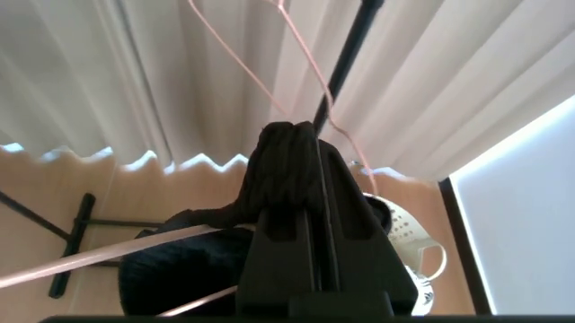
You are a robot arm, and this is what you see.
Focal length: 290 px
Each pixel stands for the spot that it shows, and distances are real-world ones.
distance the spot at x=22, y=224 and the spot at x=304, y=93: approx. 125.7 cm
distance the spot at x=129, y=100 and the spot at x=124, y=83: approx. 7.4 cm
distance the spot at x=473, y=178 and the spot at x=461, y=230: approx. 26.4 cm
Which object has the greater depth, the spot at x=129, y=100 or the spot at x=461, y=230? the spot at x=461, y=230
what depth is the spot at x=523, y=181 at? approx. 113.7 cm
